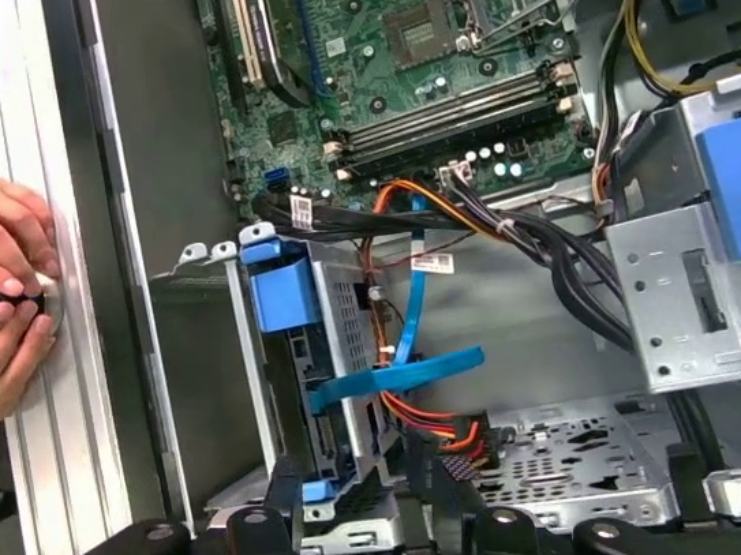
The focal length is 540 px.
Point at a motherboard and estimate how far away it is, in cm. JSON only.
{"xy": [420, 62], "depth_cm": 36.1}
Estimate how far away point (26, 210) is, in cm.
45.9
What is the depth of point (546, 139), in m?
0.337
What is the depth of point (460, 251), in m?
0.369
